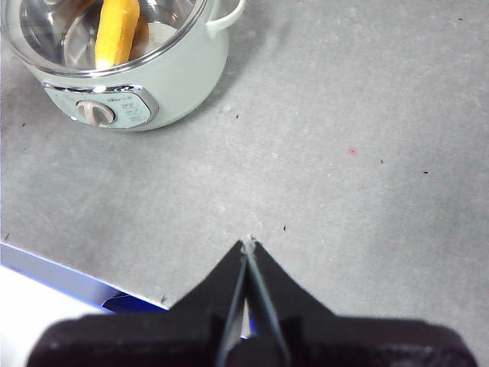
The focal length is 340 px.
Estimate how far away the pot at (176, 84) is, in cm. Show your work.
Real size ~ 22.1 cm
Opposite edges: (25, 65), (225, 65)
Apparent size = 225 - 25 = 200 px
Distance from the camera = focal length * real size / apparent size = 340 * 22.1 / 200 = 37.6 cm
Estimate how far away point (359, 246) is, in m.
0.403
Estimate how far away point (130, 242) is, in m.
0.424
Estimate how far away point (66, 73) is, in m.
0.347
